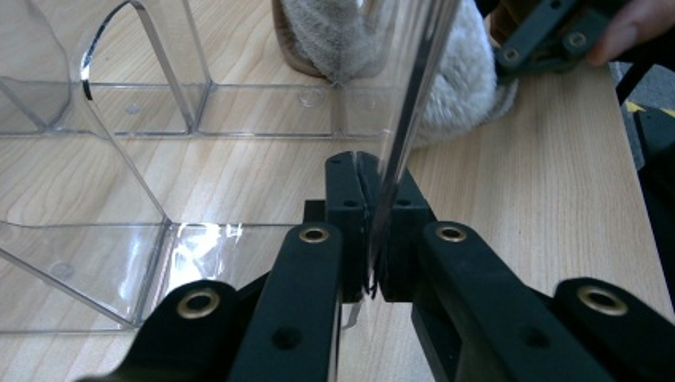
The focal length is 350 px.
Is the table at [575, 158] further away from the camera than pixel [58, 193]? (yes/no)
yes
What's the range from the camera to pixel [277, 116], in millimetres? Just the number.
198
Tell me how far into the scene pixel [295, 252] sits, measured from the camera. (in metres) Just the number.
0.070
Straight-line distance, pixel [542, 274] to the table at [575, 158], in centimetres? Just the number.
7.9
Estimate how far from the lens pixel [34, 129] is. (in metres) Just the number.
0.186
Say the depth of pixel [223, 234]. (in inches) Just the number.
6.1
